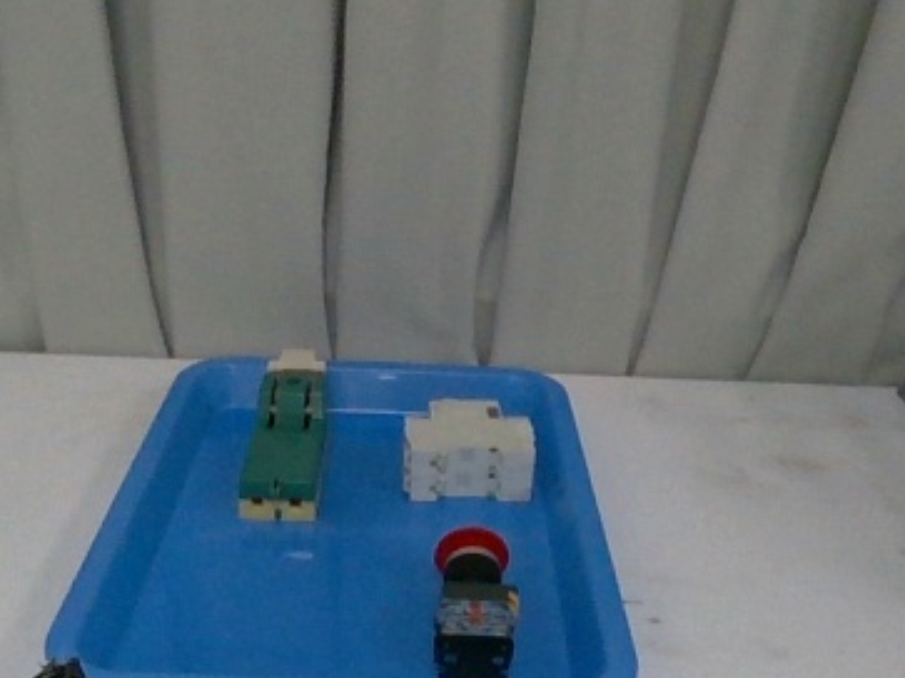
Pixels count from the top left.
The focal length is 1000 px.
Width across the green-and-cream switch at pixel (287,439), please. 4.4 cm.
depth from camera for the button at pixel (469,609) 46.8 cm.
From this photo, how wide is the white block at pixel (469,457)? 7.7 cm.
Where along the depth axis is the green-and-cream switch at pixel (287,439), counting from the camera? 60.3 cm.
Check which of the white block at pixel (469,457) and the blue tray at pixel (240,604) is farther from the camera. The white block.
